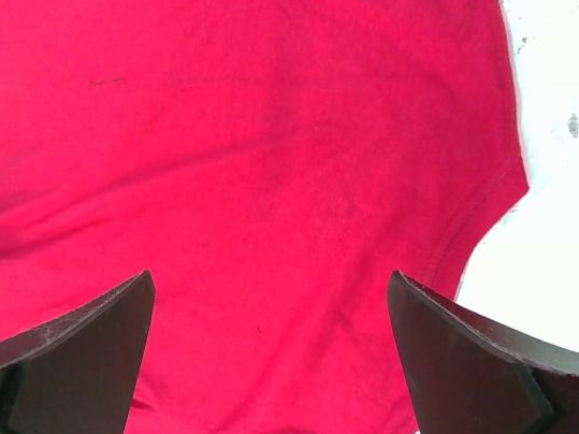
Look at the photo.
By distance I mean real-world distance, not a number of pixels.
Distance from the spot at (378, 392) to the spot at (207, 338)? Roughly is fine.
14 cm
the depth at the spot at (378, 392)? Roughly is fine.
29 cm
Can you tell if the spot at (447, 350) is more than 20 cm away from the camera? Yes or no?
No
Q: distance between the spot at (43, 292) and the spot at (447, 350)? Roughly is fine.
40 cm
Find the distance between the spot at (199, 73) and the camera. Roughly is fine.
32 cm
